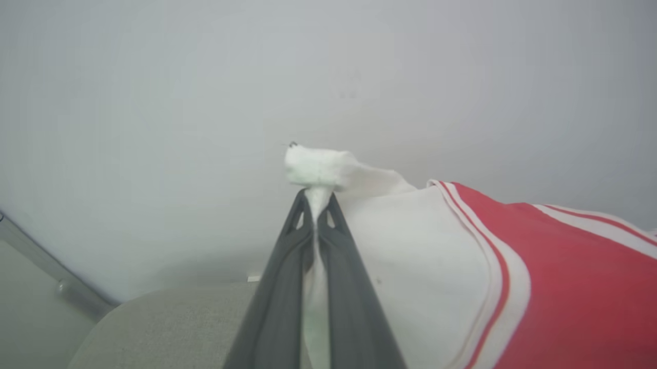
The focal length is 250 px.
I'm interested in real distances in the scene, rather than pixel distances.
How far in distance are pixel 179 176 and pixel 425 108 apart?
424 millimetres

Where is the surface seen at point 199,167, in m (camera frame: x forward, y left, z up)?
(0.432, 0.219, 0.015)

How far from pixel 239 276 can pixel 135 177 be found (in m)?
0.320

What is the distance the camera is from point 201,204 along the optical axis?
0.481 m

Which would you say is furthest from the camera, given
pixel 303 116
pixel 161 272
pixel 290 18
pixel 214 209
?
pixel 161 272

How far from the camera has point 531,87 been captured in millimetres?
352

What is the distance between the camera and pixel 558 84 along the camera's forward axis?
349 mm

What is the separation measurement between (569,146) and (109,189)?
82.1 cm

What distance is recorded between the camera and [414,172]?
433mm

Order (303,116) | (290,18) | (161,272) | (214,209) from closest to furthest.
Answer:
(290,18), (303,116), (214,209), (161,272)

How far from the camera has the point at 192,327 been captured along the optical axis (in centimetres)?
35.1

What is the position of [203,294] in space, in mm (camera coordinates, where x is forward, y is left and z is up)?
(398, 198, -190)

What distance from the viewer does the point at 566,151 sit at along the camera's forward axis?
0.409 meters

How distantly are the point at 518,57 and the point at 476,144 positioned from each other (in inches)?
5.22

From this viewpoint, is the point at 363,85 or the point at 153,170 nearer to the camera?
the point at 363,85

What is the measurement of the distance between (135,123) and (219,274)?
390 millimetres

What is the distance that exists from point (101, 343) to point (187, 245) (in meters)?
0.231

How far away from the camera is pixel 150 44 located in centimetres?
32.3

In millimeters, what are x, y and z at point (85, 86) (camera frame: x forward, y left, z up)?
(352, 352, 132)

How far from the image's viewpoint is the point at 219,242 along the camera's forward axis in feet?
1.775

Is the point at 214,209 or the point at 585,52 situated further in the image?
the point at 214,209

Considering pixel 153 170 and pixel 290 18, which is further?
pixel 153 170

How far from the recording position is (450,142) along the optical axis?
1.318ft
